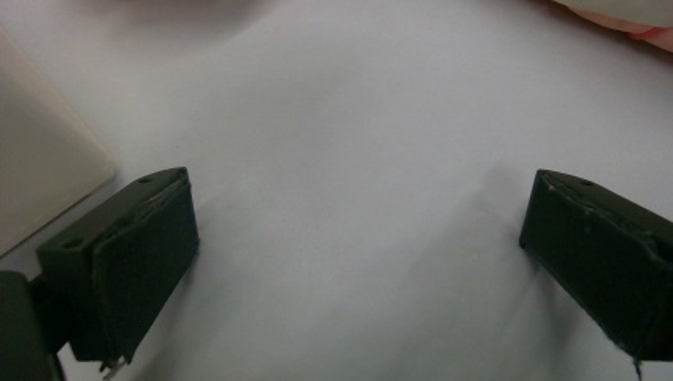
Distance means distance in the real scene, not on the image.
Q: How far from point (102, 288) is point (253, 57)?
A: 94 mm.
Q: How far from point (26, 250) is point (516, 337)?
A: 130 mm.
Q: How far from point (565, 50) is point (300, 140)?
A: 108 mm.
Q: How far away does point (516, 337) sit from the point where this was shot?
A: 89 mm.
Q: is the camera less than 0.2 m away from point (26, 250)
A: Yes.
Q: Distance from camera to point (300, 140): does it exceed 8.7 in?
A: No.
